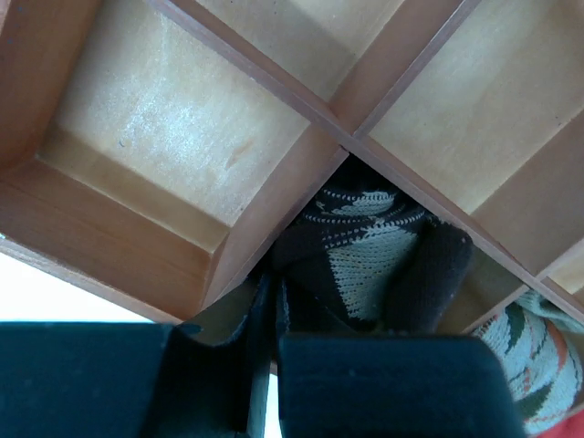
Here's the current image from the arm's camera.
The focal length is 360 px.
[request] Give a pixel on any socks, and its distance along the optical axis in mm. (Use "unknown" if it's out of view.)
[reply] (365, 265), 100 mm
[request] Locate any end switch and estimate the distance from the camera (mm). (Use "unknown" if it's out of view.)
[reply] unknown
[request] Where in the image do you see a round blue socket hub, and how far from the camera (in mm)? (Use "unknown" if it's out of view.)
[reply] unknown
